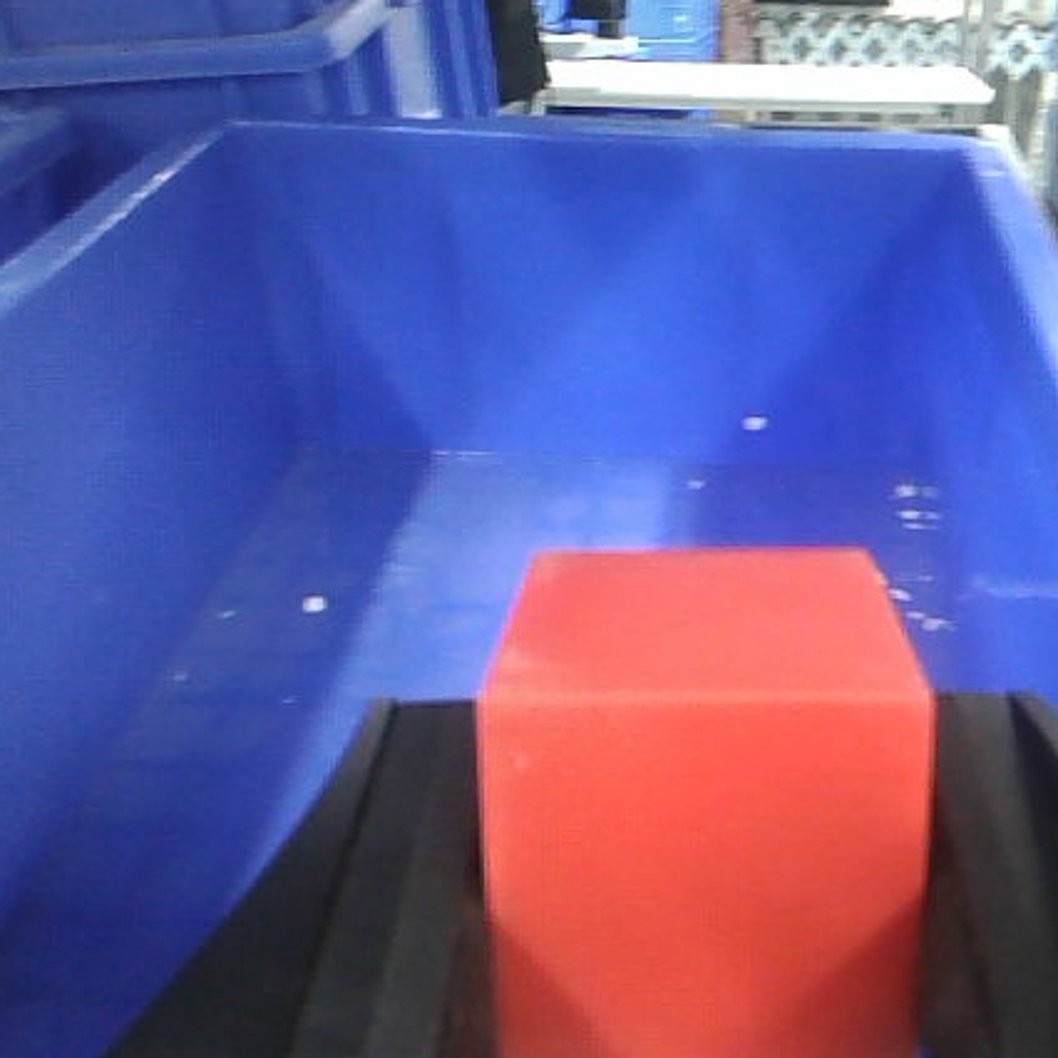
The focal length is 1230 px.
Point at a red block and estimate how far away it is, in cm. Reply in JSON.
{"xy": [709, 718], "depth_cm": 9.3}
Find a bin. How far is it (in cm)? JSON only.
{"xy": [249, 445], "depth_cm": 55.0}
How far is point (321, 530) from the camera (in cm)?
55.3
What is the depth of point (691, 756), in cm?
9.4
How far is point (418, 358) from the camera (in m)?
0.58
